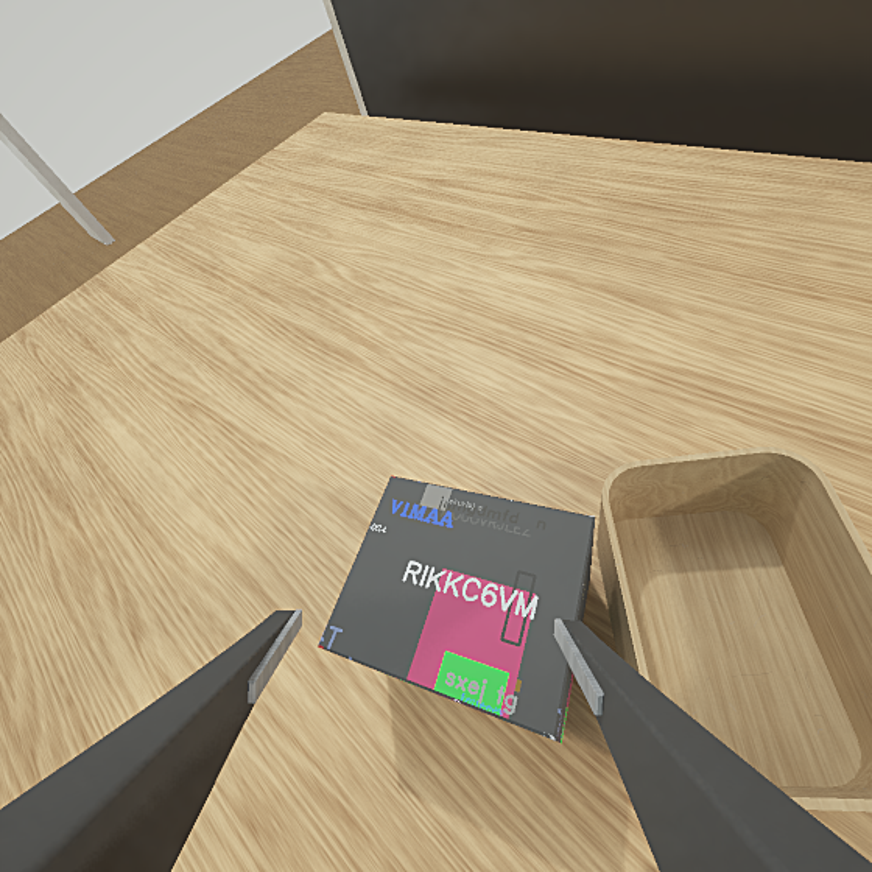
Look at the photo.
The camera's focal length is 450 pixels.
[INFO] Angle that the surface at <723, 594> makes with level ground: 0°
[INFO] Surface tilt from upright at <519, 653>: 90°
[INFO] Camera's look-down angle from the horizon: 53°
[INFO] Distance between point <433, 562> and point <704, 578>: 13 cm
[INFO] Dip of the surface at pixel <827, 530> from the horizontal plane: 90°
